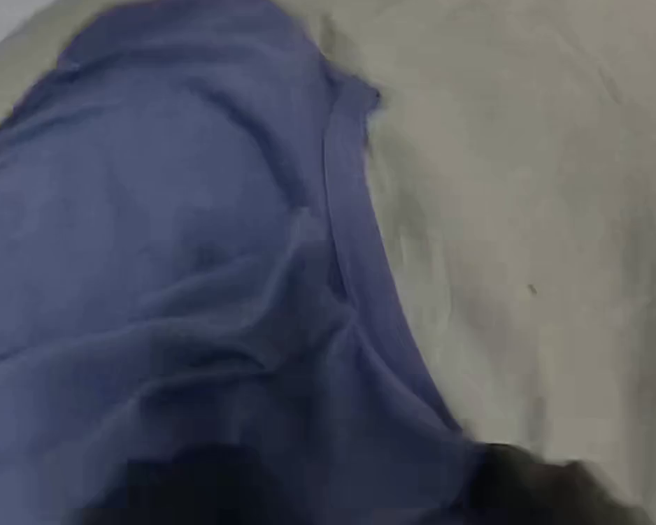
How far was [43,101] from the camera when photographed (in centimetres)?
26.3

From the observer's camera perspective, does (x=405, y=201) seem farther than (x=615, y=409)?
Yes

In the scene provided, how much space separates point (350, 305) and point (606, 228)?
11.5 centimetres

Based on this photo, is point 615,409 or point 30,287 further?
point 30,287

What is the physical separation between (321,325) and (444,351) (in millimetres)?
66

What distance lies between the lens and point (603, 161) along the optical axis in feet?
0.493

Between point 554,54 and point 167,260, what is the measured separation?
258 mm

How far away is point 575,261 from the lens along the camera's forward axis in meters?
0.131

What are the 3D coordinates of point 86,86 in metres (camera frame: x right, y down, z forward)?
(-0.186, -0.136, 0.252)

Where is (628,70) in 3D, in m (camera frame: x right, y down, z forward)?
(0.180, -0.121, 0.178)

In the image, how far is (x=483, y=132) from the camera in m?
0.170

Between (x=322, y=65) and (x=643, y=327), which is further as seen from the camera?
(x=322, y=65)

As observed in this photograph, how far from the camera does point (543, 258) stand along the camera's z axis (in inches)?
5.30

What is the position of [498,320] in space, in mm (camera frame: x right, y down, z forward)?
(58, 20, 127)

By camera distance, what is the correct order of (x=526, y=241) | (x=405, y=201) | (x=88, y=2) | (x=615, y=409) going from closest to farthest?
1. (x=615, y=409)
2. (x=526, y=241)
3. (x=405, y=201)
4. (x=88, y=2)

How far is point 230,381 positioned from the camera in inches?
6.77

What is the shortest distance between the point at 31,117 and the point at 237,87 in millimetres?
192

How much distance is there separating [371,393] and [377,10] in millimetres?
248

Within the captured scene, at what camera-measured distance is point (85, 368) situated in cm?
18.5

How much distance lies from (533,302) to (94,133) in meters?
0.267

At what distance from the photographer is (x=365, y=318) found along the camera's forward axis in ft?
0.536

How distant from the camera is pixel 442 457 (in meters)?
0.136

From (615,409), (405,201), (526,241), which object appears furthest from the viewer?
(405,201)
